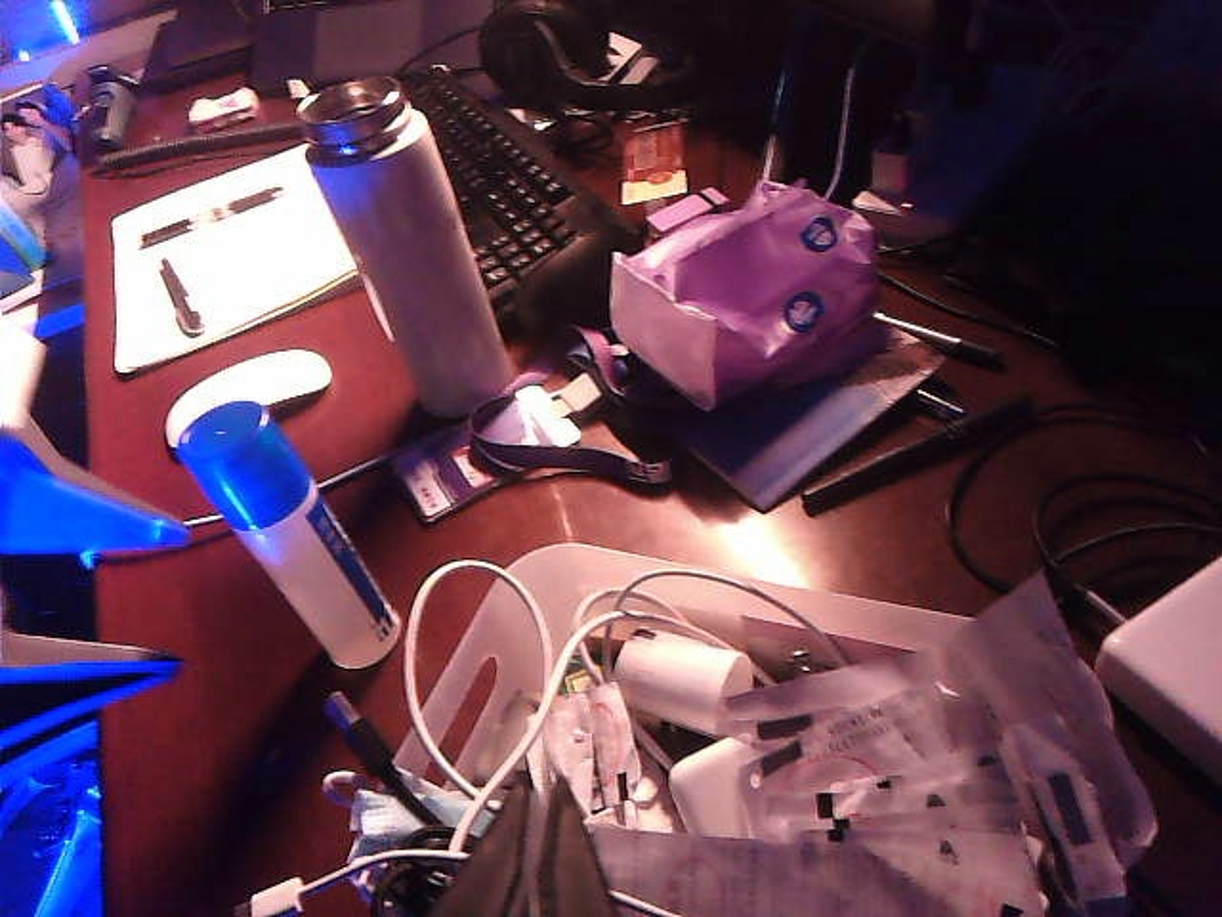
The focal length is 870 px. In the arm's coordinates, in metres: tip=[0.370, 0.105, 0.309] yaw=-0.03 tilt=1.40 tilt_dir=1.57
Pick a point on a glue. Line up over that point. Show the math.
Glue: pixel (287, 518)
Spot straight below the gripper: below the image
Error right in the image ≈ -0.163 m
Error up in the image ≈ 0.206 m
Image right, in the arm's axes = (cos(yaw), sin(yaw)) = (cos(-0.03), sin(-0.03)) = (1.000, -0.030)
Image up, in the arm's axes = (-sin(yaw), cos(yaw)) = (0.030, 1.000)
Move = error right · image right + error up · image up = -0.163 · (1.000, -0.030) + 0.206 · (0.030, 1.000) = (-0.157, 0.211) m
Target = tip + move = (0.370, 0.105) + (-0.157, 0.211) = (0.213, 0.316) m
Distance to move = √((-0.157)² + 0.211²) = 0.263 m
Lined up to begin with (within 0.02 m)? 0.263 ≥ 0.02, so no
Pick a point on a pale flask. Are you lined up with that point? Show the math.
Pale flask: pixel (411, 249)
Spot straight below the gripper: below the image
Error right in the image ≈ -0.136 m
Error up in the image ≈ 0.380 m
Image right, in the arm's axes = (cos(yaw), sin(yaw)) = (cos(-0.03), sin(-0.03)) = (1.000, -0.030)
Image up, in the arm's axes = (-sin(yaw), cos(yaw)) = (0.030, 1.000)
Move = error right · image right + error up · image up = -0.136 · (1.000, -0.030) + 0.380 · (0.030, 1.000) = (-0.125, 0.384) m
Target = tip + move = (0.370, 0.105) + (-0.125, 0.384) = (0.245, 0.489) m
Distance to move = √((-0.125)² + 0.384²) = 0.404 m
Lined up (within 0.02 m)? 0.404 ≥ 0.02, so no
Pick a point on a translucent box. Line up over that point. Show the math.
Translucent box: pixel (552, 572)
Spot straight below the gripper: below the image
Error right in the image ≈ -0.054 m
Error up in the image ≈ 0.187 m
Image right, in the arm's axes = (cos(yaw), sin(yaw)) = (cos(-0.03), sin(-0.03)) = (1.000, -0.030)
Image up, in the arm's axes = (-sin(yaw), cos(yaw)) = (0.030, 1.000)
Move = error right · image right + error up · image up = -0.054 · (1.000, -0.030) + 0.187 · (0.030, 1.000) = (-0.048, 0.189) m
Target = tip + move = (0.370, 0.105) + (-0.048, 0.189) = (0.322, 0.294) m
Distance to move = √((-0.048)² + 0.189²) = 0.195 m
Lined up to begin with (within 0.02 m)? 0.195 ≥ 0.02, so no
